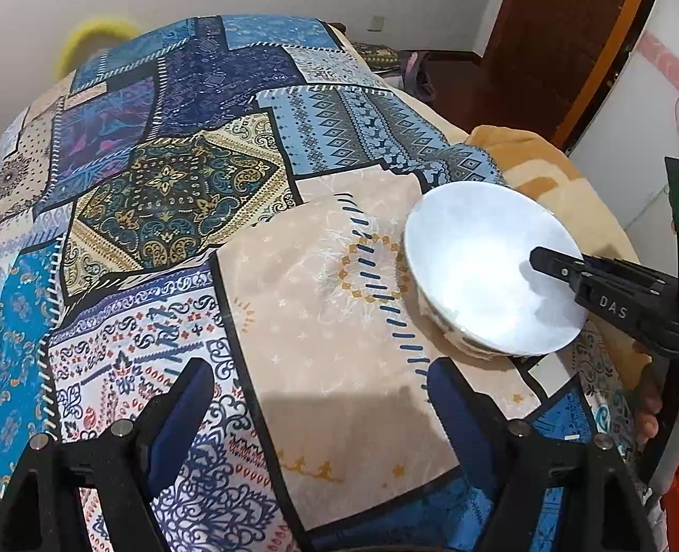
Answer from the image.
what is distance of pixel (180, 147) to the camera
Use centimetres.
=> 29.1 centimetres
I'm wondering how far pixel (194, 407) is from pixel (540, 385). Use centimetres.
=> 20.6 centimetres
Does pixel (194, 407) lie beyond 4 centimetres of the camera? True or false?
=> true
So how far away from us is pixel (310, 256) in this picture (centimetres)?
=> 21.6 centimetres
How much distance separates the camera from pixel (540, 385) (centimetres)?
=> 17.9 centimetres
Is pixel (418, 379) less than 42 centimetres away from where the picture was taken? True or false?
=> true
